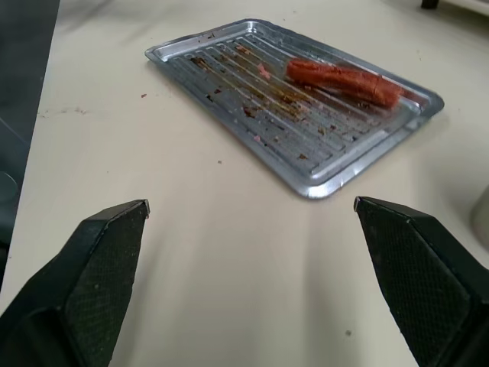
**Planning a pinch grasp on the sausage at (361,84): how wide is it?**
0.8 inches

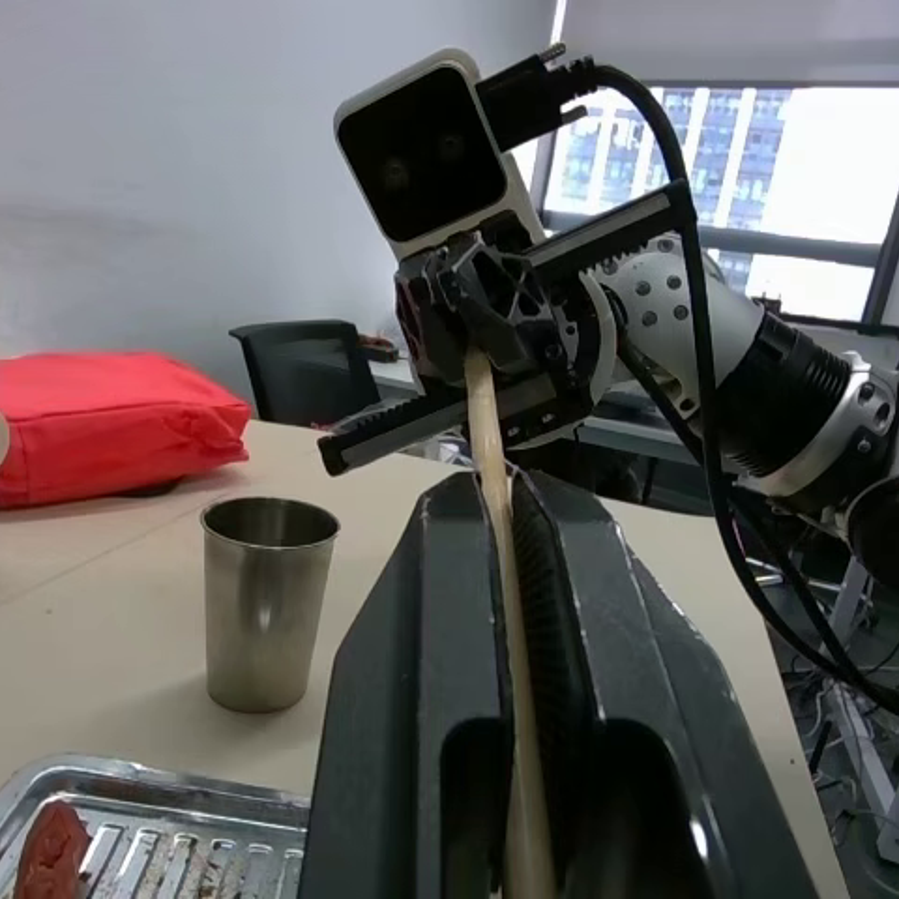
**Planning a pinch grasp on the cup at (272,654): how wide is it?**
2.0 inches

